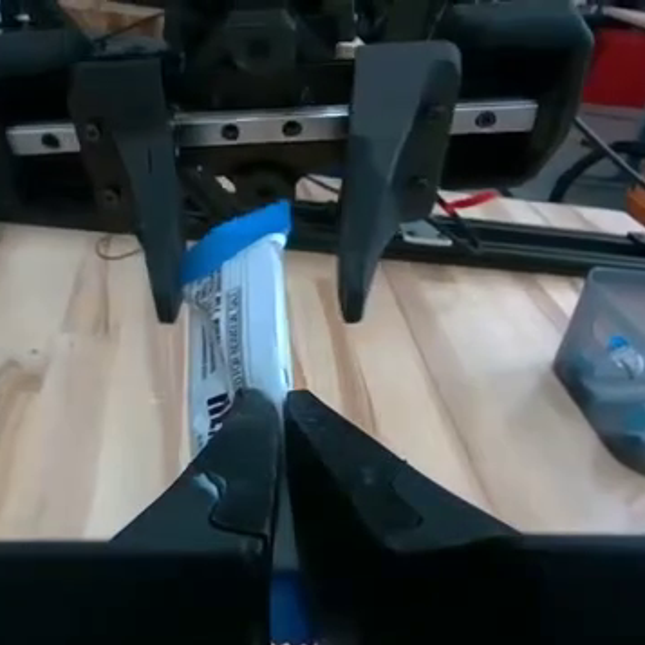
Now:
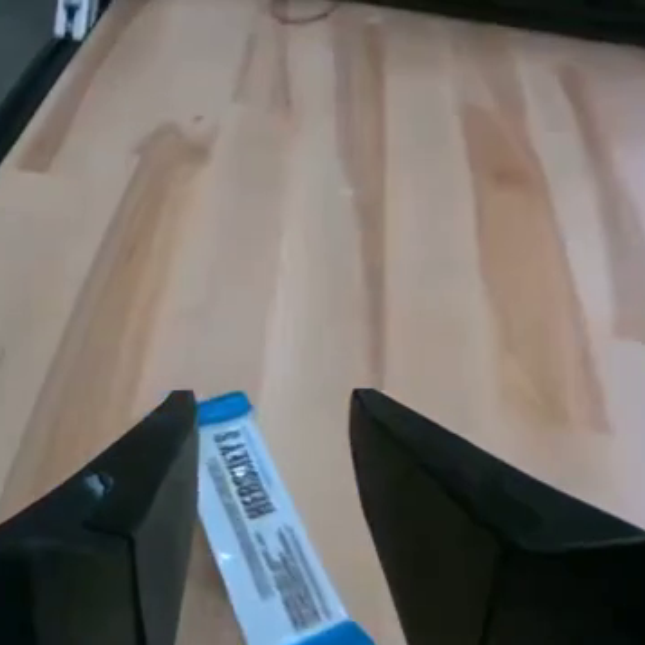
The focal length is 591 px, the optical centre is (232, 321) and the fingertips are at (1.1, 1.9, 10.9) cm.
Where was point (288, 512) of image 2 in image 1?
out of view
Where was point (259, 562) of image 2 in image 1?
out of view
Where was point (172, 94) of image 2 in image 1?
[12, 332]
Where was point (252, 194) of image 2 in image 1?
[78, 411]
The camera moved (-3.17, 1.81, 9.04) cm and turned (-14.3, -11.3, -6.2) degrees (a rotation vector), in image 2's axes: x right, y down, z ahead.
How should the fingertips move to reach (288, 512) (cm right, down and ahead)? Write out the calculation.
Same point in image 1: out of view, so can't triangulate
Estimated depth ≈ 18.0 cm
Right of the camera = (x − centre x) × depth / focal length = (288 − 232) × 18.0 / 591 = 1.7 cm
Down from the camera = (y − centre y) × depth / focal length = (512 − 321) × 18.0 / 591 = 5.8 cm
From the fingertips = (right, down, depth) − fingertips = (1.7, 5.8, 18.0) − (1.1, 1.9, 10.9) = (0.6, 3.9, 7.1) cm
Between the fingers? no
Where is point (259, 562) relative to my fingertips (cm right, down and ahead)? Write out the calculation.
Same point in image 1: out of view, so can't triangulate
Estimated depth ≈ 16.9 cm
Right of the camera = (x − centre x) × depth / focal length = (259 − 232) × 16.9 / 591 = 0.8 cm
Down from the camera = (y − centre y) × depth / focal length = (562 − 321) × 16.9 / 591 = 6.9 cm
From the fingertips = (right, down, depth) − fingertips = (0.8, 6.9, 16.9) − (1.1, 1.9, 10.9) = (-0.3, 5.0, 6.0) cm
Between the fingers? no
